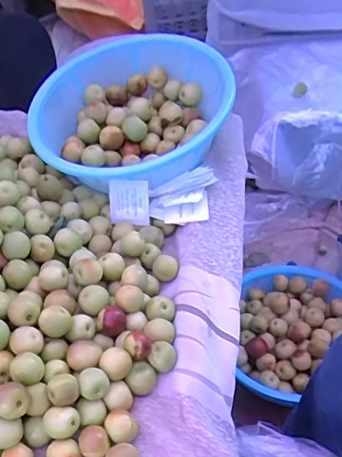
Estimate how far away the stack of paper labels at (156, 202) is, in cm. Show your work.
Endpoints: (109, 199), (217, 181)
Real size ≈ 13.5 cm
Size in pixels = √((217 − 109)² + (199 − 181)²) = 109 px
Focal length ≈ 490 px
Depth = focal length × real size / size in pixels = 490 × 13.5 / 109 = 60.7 cm
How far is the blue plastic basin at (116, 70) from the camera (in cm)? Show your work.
Endpoints: (28, 110), (231, 110)
Real size ≈ 27.8 cm
Size in pixels = 231 − 28 = 203 px
Depth = focal length × real size / size in pixels = 490 × 27.8 / 203 = 67.1 cm
